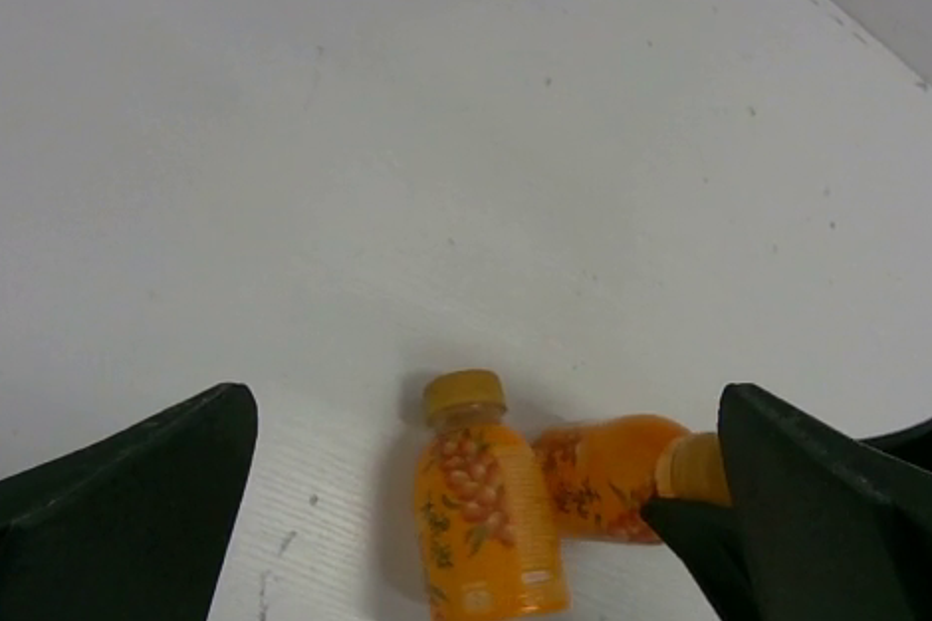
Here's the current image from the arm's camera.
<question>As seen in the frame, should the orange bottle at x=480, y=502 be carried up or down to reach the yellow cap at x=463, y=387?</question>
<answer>Up.</answer>
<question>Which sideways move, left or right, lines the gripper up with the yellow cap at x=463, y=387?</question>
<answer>Left.</answer>
